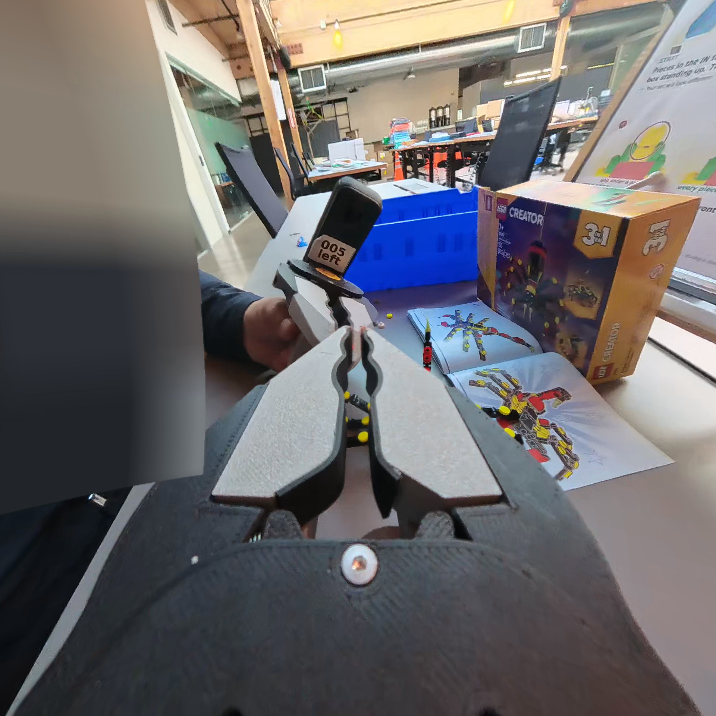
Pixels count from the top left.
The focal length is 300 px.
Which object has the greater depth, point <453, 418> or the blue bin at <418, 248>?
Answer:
The blue bin at <418, 248>
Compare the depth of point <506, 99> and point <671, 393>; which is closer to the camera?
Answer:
Point <671, 393>
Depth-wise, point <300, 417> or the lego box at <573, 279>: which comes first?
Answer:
Point <300, 417>
